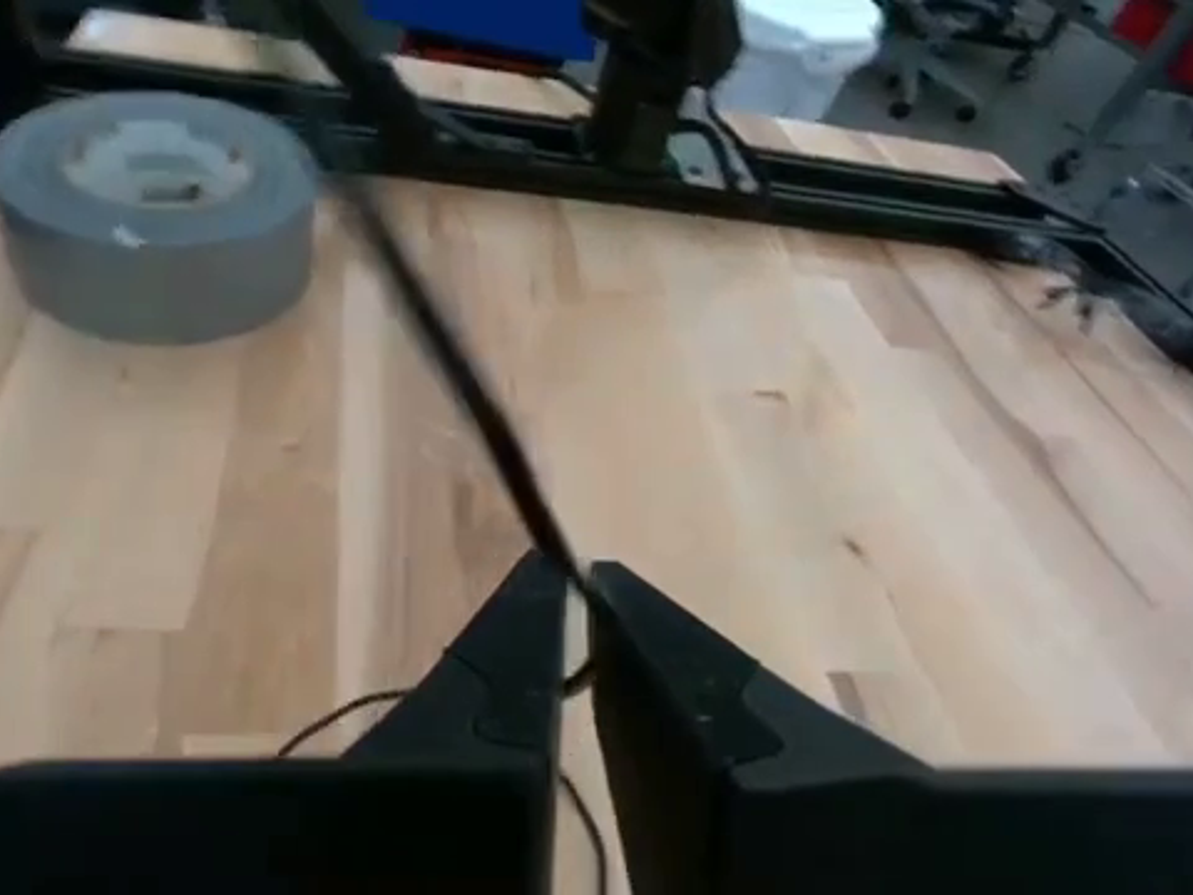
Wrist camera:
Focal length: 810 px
the wide grey tape roll at (167, 220)_width: 12 centimetres.
measured depth of the wide grey tape roll at (167, 220): 32 centimetres.
